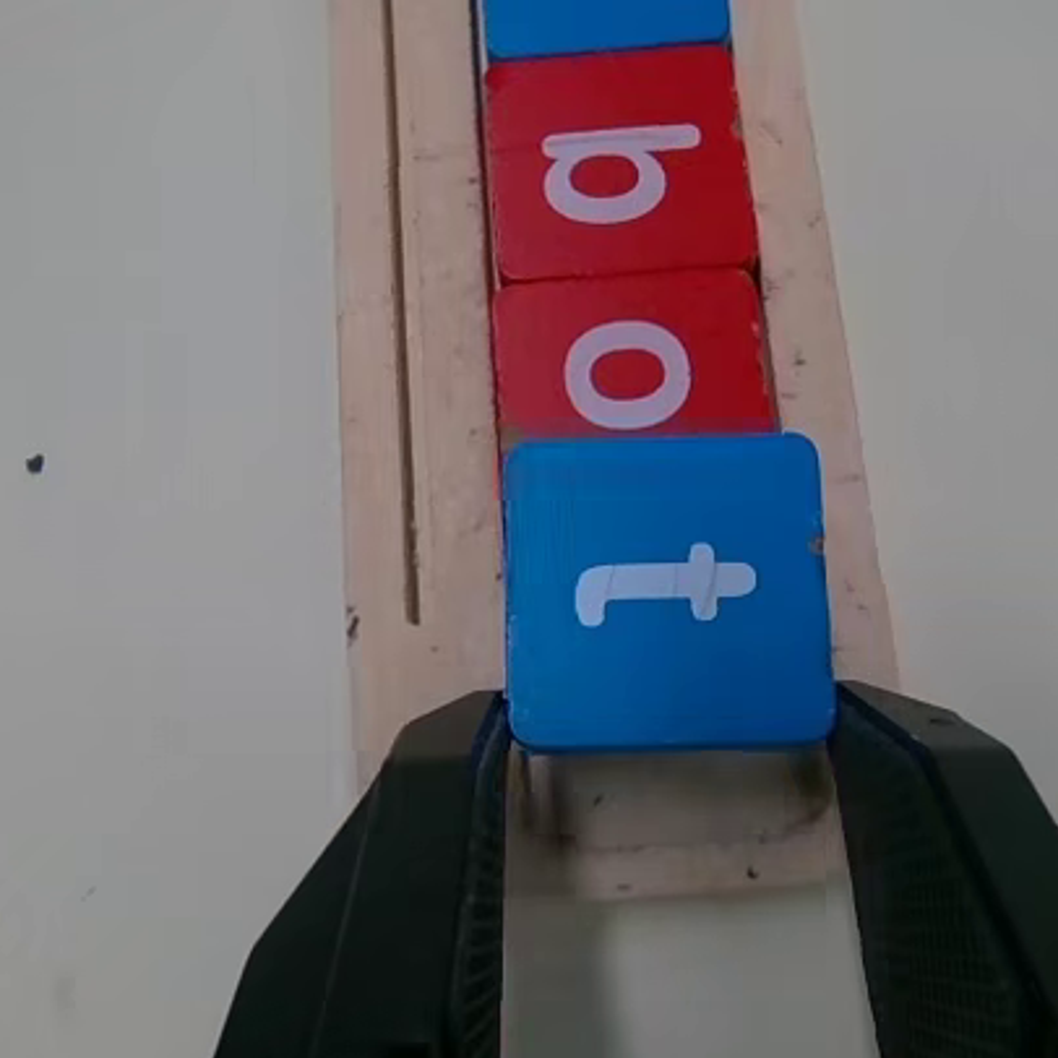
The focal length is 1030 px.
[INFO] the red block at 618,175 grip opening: 3 cm
